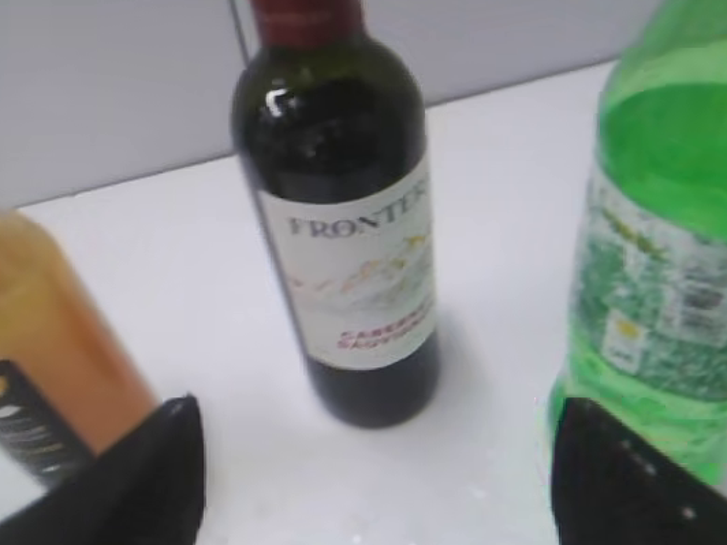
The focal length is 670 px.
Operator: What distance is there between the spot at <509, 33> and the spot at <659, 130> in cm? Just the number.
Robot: 35.9
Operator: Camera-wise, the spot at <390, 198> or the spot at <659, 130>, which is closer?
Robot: spot at <659, 130>
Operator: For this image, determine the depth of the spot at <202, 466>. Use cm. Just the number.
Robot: 12.1
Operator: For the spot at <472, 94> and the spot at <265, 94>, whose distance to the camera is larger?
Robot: spot at <472, 94>
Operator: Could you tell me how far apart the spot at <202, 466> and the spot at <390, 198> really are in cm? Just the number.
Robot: 10.2
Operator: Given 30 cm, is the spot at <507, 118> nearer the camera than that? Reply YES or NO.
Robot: NO
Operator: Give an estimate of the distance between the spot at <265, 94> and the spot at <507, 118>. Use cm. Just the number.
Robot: 29.2
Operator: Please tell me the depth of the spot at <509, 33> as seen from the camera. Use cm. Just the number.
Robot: 46.9
